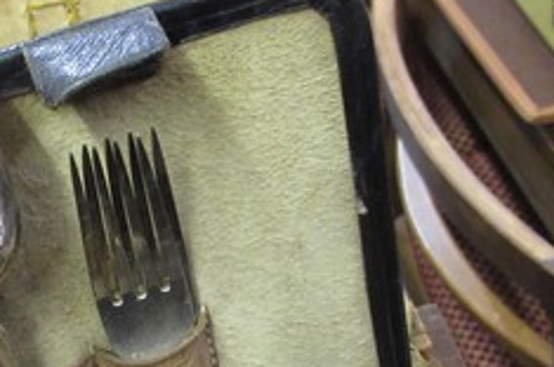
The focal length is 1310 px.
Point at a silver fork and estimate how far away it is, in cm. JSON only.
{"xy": [135, 248], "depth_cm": 38.7}
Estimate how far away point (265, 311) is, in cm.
41.6
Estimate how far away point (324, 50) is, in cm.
36.8
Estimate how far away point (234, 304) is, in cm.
41.2
